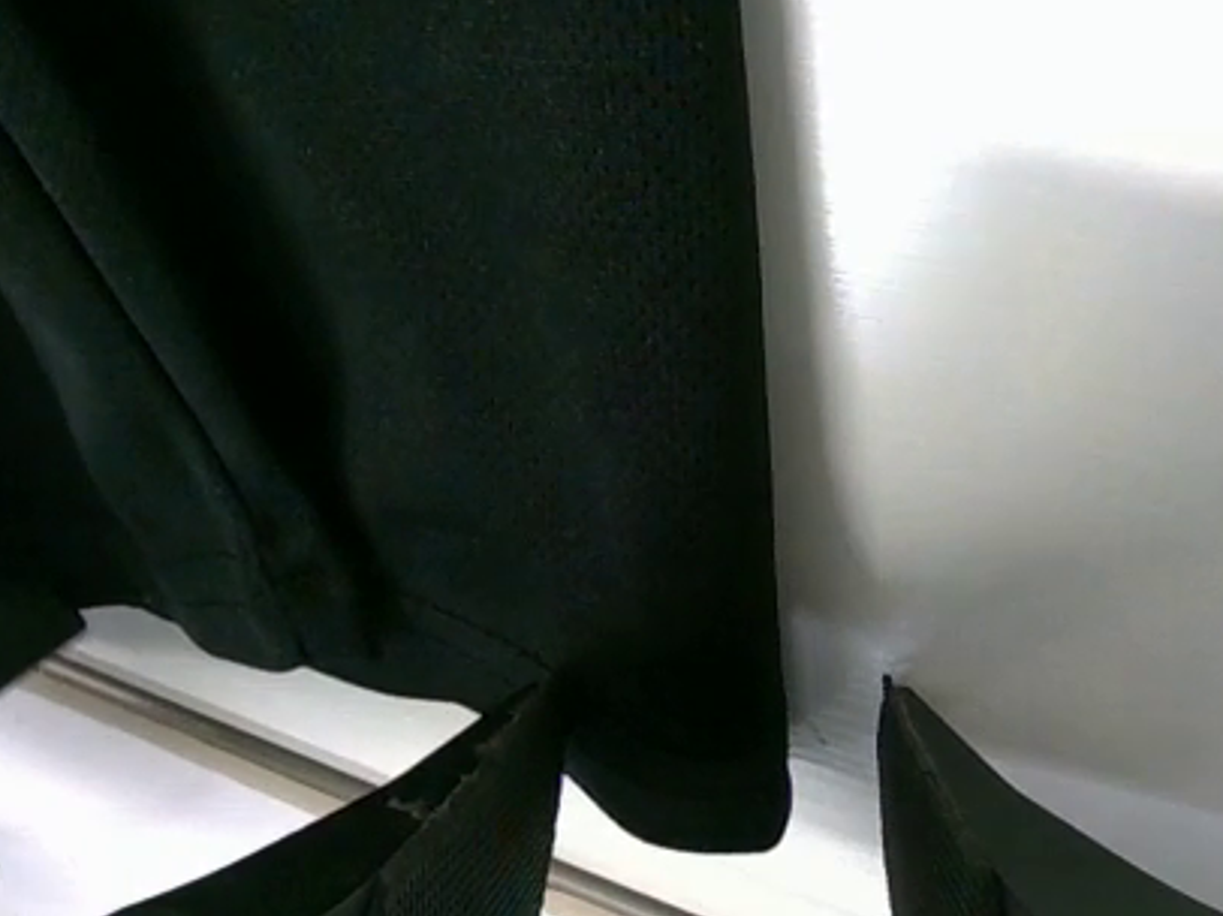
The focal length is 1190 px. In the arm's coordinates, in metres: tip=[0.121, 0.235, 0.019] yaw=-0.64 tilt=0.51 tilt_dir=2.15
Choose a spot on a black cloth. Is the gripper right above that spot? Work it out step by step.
Black cloth: at (266, 251)
Spot straight below the gripper: (723, 703)
Error right in the image ≈ -0.065 m
Error up in the image ≈ 0.047 m
Image right, in the arm's axes = (cos(yaw), sin(yaw)) = (cos(-0.64), sin(-0.64)) = (0.802, -0.597)
Image up, in the arm's axes = (-sin(yaw), cos(yaw)) = (0.597, 0.802)
Move = error right × image right + error up × image up = -0.065 × (0.802, -0.597) + 0.047 × (0.597, 0.802) = (-0.024, 0.076) m
New position = tip + move = (0.121, 0.235) + (-0.024, 0.076) = (0.097, 0.311) m
Distance to move = √((-0.024)² + 0.076²) = 0.080 m
Lined up (within 0.02 m)? 0.080 ≥ 0.02, so no
